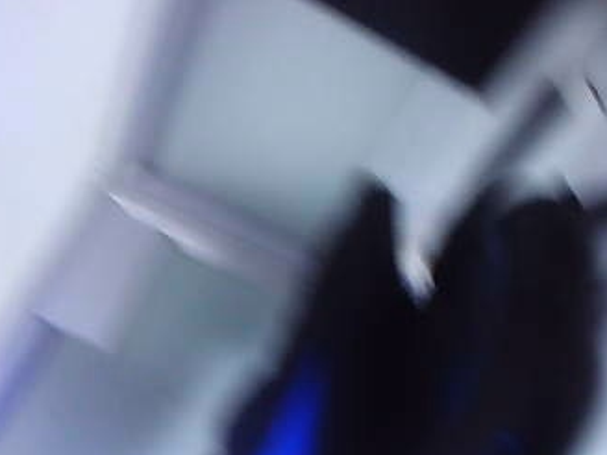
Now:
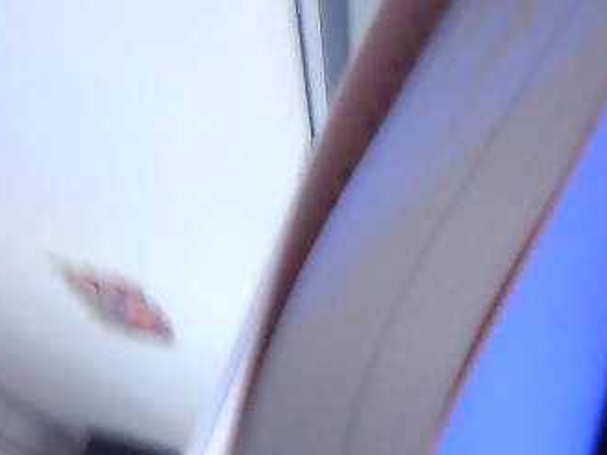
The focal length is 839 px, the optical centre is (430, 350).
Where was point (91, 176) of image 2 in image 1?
out of view
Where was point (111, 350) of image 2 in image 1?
out of view
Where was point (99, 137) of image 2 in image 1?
out of view
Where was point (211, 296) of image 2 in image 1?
out of view
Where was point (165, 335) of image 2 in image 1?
out of view
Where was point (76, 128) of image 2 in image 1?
out of view
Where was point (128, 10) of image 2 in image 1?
out of view
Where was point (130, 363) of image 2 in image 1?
out of view
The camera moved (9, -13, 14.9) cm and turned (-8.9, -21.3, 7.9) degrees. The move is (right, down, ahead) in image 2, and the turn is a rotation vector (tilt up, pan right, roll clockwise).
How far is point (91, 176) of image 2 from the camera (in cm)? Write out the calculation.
In image 1: out of view, so can't triangulate
Estimated depth ≈ 130.0 cm
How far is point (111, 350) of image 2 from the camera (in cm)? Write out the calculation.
In image 1: out of view, so can't triangulate
Estimated depth ≈ 229.9 cm
